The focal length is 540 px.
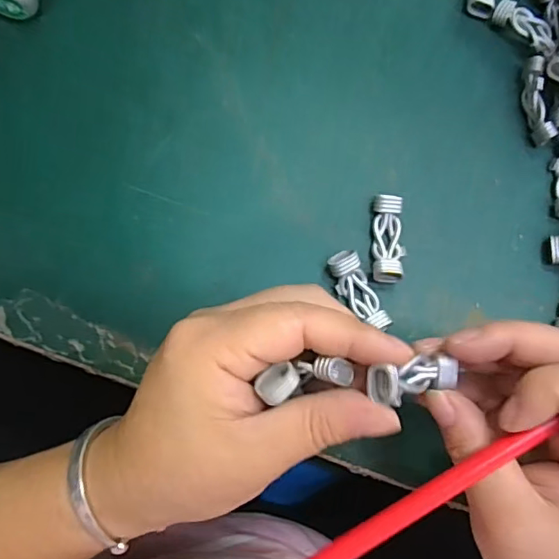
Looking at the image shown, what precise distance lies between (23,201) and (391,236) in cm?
18.1

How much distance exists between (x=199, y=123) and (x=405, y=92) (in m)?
0.110

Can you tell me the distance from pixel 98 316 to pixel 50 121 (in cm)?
9.9

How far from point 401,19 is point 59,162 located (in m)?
0.193

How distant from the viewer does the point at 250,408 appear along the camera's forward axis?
0.189 m

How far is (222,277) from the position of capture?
26.8 centimetres

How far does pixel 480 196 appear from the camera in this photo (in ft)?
0.944

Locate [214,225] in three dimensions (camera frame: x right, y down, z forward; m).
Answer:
(-0.031, -0.026, 0.273)

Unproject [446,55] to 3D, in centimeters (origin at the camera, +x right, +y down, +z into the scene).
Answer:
(9.2, -12.2, 29.3)

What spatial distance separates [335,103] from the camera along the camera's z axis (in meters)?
0.285

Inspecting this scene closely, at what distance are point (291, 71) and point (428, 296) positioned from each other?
138mm

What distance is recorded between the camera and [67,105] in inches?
10.95

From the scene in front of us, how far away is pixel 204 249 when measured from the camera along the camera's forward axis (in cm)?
27.0

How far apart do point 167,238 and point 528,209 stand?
0.194 meters

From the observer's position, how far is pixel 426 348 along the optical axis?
214mm

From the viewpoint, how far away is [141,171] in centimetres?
27.5

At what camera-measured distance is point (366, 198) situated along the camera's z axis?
28.2cm

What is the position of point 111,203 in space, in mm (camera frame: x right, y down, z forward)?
(-81, -36, 272)
